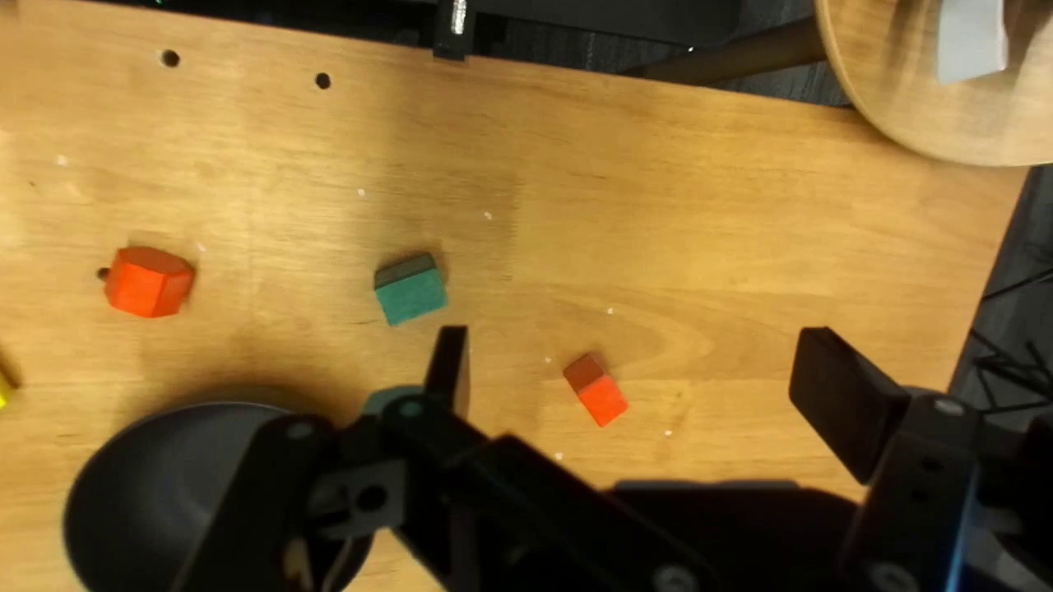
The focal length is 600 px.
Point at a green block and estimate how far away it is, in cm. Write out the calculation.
Location: (407, 282)
Edges: (379, 300), (440, 278)
Apparent size = sqrt((440 - 379)**2 + (300 - 278)**2) = 65 px
True size ~ 4.0 cm
Distance from the camera = focal length * true size / apparent size = 600 * 4.0 / 65 = 36.9 cm
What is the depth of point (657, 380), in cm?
47.7
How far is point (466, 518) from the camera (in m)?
0.094
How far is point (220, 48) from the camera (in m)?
0.339
